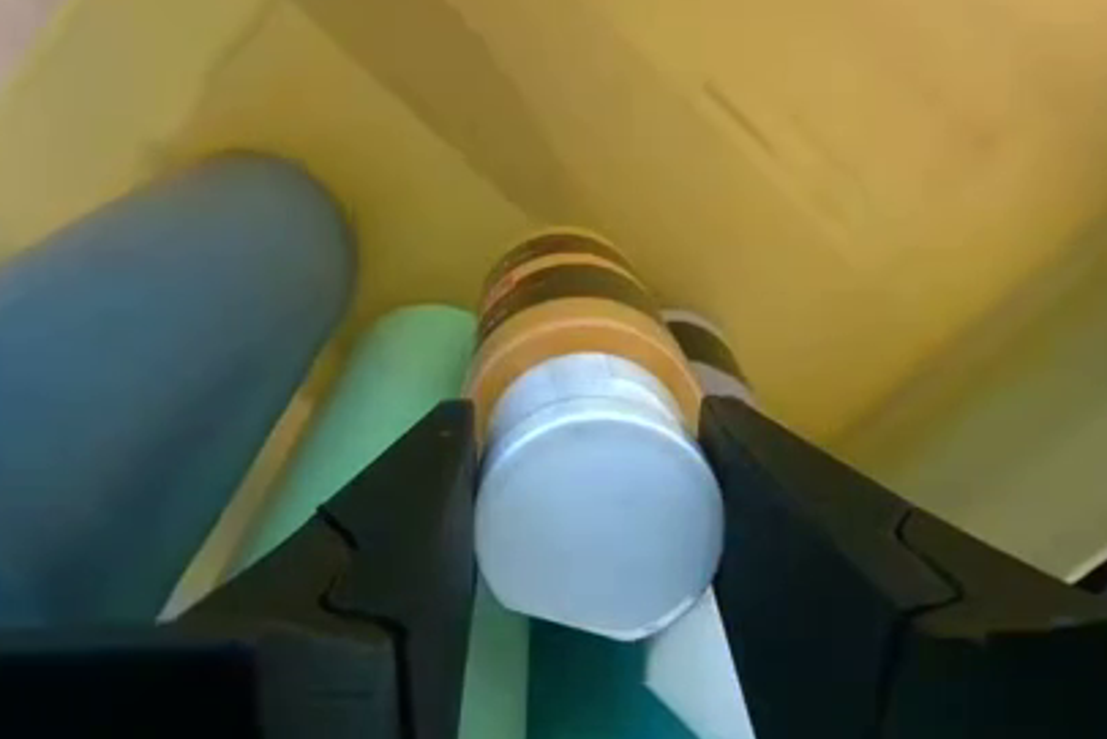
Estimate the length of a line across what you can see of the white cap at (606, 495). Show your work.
True size ≈ 2.5 cm
Edges: (484, 474), (721, 515)
Size in pixels = sqrt((721 - 484)^2 + (515 - 474)^2) = 241 px
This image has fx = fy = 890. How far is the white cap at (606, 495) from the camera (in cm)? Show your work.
Distance from the camera = focal length * true size / size in pixels = 890 * 2.5 / 241 = 9.2 cm
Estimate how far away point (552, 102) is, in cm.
19.5
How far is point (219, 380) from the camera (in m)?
0.127
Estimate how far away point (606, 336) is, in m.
0.114
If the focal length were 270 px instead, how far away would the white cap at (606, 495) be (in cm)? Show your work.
Distance from the camera = focal length * true size / size in pixels = 270 * 2.5 / 241 = 2.8 cm
